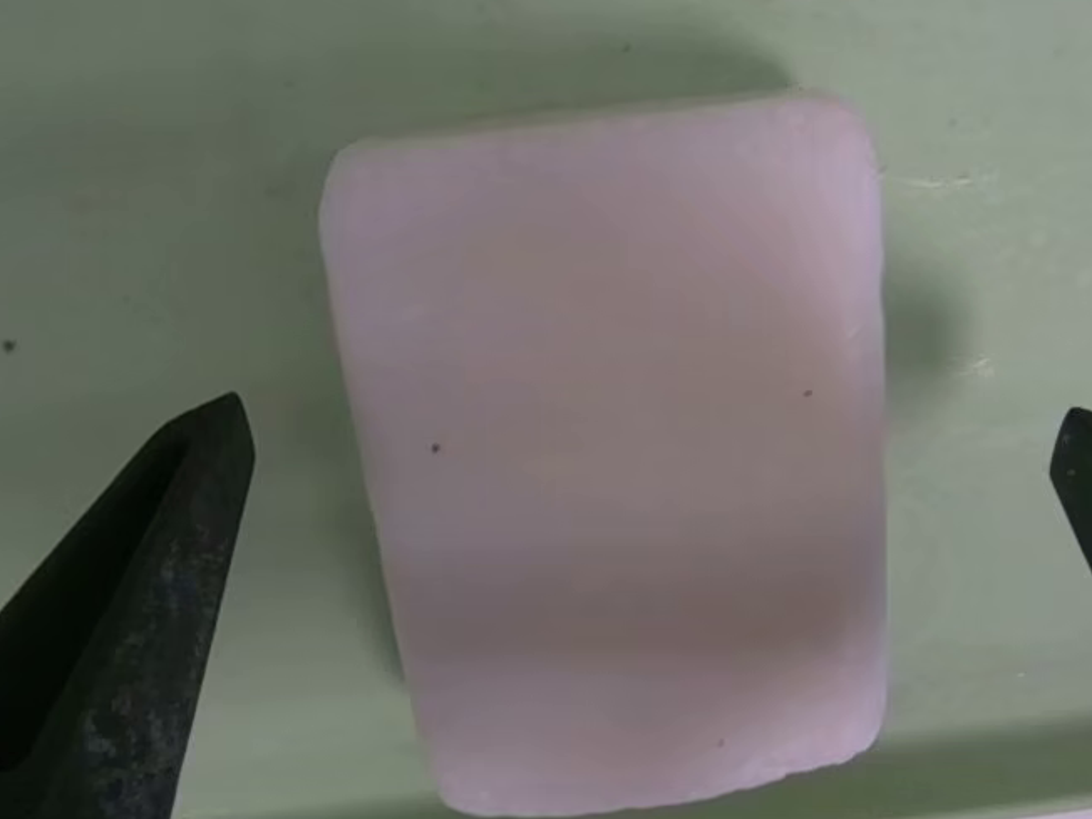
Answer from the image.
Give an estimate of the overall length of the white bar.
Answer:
approx. 3.3 inches
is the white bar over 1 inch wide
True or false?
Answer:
true
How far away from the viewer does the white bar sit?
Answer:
approx. 4.7 inches
